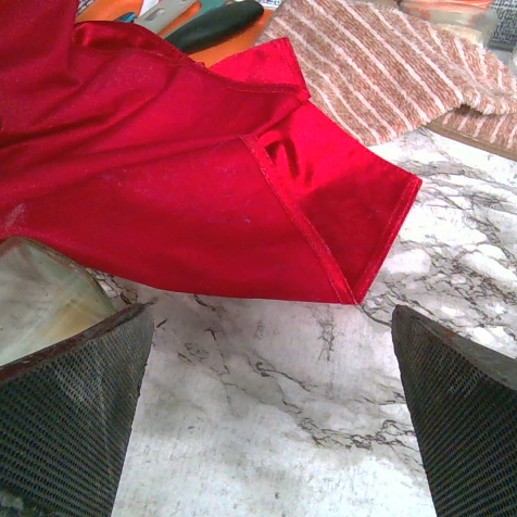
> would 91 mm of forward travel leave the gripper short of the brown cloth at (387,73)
Yes.
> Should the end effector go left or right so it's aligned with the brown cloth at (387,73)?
Right.
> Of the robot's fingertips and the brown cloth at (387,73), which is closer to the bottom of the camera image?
The robot's fingertips.
